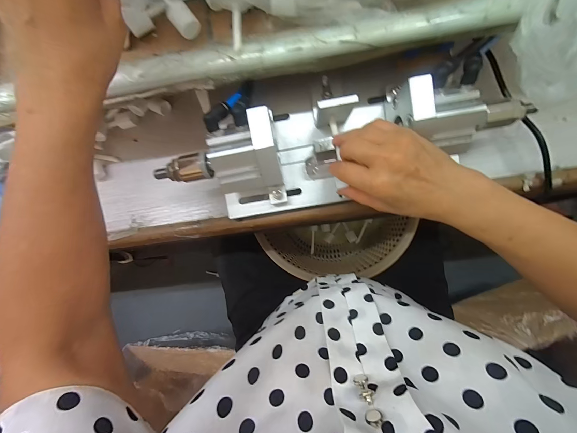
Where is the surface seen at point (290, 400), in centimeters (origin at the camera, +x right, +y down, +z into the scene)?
(0.1, 12.9, 17.6)

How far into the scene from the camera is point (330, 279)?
31.8 centimetres

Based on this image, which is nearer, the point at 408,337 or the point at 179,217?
the point at 408,337

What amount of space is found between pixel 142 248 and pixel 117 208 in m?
0.74

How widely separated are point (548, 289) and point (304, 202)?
23.6 cm

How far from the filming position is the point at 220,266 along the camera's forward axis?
1.562 ft

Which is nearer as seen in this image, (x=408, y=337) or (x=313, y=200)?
(x=408, y=337)

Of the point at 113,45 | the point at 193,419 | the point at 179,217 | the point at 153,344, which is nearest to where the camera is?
the point at 193,419

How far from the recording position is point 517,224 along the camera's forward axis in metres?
0.20

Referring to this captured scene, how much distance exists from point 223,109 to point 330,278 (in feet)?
0.76

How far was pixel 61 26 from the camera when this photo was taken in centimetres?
15.2

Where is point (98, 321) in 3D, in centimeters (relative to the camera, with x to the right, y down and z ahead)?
(-15.1, 8.3, 19.9)

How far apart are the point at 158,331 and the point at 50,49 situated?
100.7 cm

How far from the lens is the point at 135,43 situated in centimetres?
25.2

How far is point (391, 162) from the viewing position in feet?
0.65

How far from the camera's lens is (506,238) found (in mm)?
204

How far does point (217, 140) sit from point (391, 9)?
188mm

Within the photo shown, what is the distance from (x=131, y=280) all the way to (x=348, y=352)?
1069 mm

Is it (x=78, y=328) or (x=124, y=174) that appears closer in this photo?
(x=78, y=328)

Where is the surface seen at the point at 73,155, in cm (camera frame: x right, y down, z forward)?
(-14.7, -4.2, 17.2)

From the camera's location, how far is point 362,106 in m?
0.29

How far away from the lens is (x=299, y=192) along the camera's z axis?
0.30 meters

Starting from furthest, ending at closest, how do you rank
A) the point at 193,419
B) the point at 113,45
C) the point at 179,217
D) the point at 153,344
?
the point at 153,344 → the point at 179,217 → the point at 113,45 → the point at 193,419
